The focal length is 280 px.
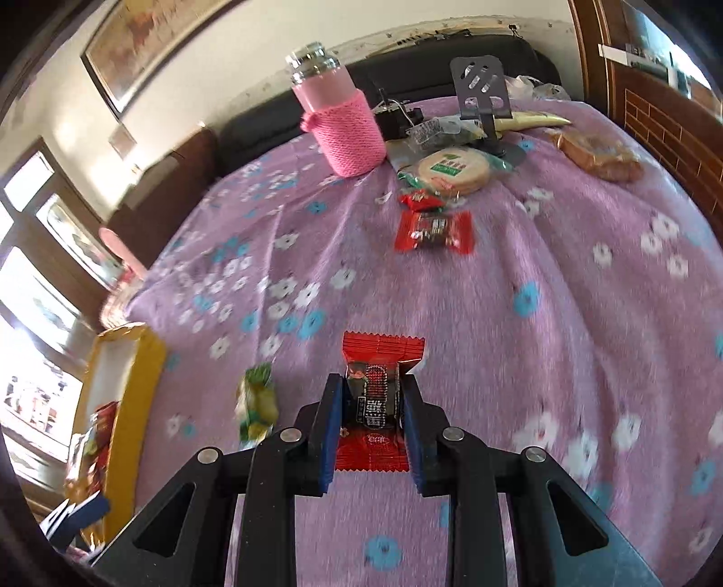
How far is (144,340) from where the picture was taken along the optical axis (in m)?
0.241

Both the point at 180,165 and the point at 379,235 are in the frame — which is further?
the point at 180,165

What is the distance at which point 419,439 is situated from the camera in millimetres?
79

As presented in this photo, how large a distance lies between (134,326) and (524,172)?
19.10 inches

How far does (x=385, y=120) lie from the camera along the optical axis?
0.323m

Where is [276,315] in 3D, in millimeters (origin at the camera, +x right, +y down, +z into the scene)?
(-80, 4, 233)

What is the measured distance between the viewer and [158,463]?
0.607 ft

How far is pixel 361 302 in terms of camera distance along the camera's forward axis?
0.207 metres

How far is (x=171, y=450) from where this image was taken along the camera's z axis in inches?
7.48

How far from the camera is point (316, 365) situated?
0.628 ft

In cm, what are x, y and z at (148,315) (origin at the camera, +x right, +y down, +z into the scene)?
(-35.0, 0.7, 34.1)

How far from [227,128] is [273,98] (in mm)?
344

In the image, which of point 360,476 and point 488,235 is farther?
point 488,235

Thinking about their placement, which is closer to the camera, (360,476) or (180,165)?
(360,476)

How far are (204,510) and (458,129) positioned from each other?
0.365 m

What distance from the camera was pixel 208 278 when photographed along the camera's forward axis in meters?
0.318

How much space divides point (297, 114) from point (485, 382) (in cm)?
149.0

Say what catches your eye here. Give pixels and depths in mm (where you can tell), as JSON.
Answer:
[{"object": "round cracker pack", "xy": [451, 170], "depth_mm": 241}, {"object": "pink knitted sleeve", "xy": [348, 122], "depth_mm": 266}, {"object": "metal phone stand", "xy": [483, 100], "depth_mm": 213}, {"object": "bread pack", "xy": [595, 154]}, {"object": "red snack packet", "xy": [374, 361], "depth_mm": 122}, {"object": "purple flowered tablecloth", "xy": [541, 316], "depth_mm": 147}]
